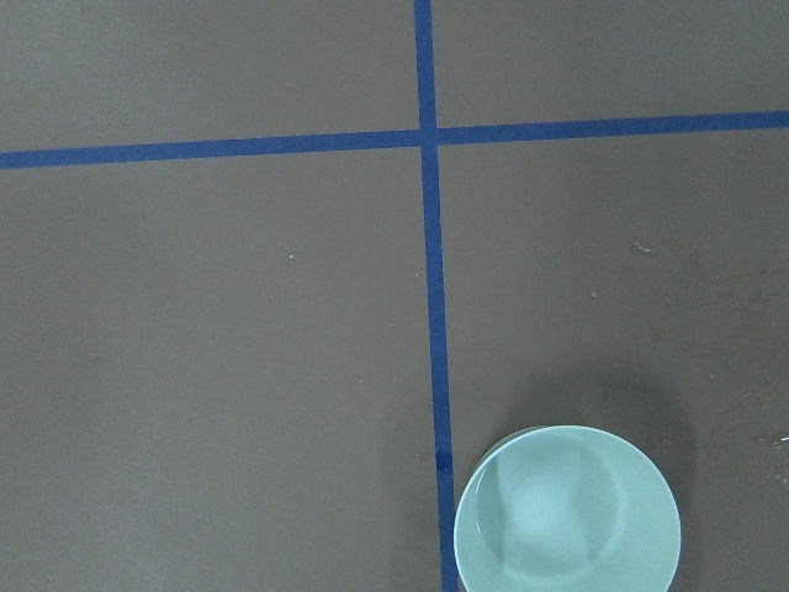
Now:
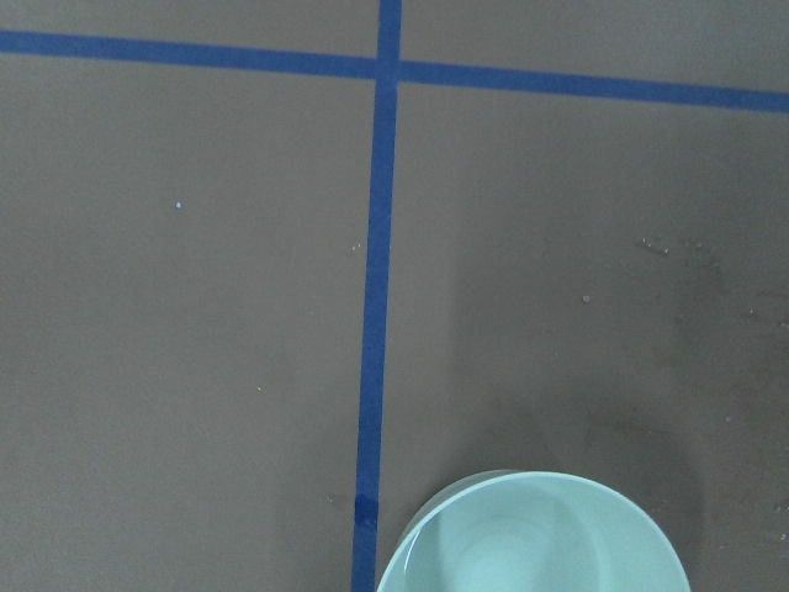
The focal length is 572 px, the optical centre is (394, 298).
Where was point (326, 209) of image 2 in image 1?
[394, 247]
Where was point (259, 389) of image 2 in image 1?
[359, 381]
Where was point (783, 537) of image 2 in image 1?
[764, 460]
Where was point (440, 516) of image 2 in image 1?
[497, 461]
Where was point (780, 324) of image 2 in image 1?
[751, 298]
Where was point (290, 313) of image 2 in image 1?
[376, 325]
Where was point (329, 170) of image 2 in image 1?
[394, 219]
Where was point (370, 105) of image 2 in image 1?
[419, 167]
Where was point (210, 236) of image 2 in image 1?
[313, 275]
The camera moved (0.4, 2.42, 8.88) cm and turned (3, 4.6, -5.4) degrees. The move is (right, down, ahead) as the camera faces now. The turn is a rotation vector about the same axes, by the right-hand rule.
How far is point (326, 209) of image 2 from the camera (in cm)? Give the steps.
Same point in image 1: (394, 247)
Lens distortion: small
Corrected for the turn = (394, 247) rotated by (-3, -4.6, 5.4) degrees = (352, 275)
Shift in y = 275 - 209 = 66 px
Pixels from centre = 275 - 298 = -23 px
Depth = (focal length × move down - pixels from centre × move ahead) / shift = (572 × 2.42 - (-23) × 8.88) / 66 = (1384.24 - (-204.24)) / 66 = 1588.48 / 66 = 24.1 cm
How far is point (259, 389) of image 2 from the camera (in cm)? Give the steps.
Same point in image 1: (359, 381)
Lens distortion: small
Corrected for the turn = (359, 381) rotated by (-3, -4.6, 5.4) degrees = (303, 407)
Shift in x = 303 - 259 = 44 px
Pixels from centre = 303 - 394 = -91 px
Depth = (focal length × move right - pixels from centre × move ahead) / shift = (572 × 0.4 - (-91) × 8.88) / 44 = (228.8 - (-808.08)) / 44 = 1036.88 / 44 = 23.6 cm
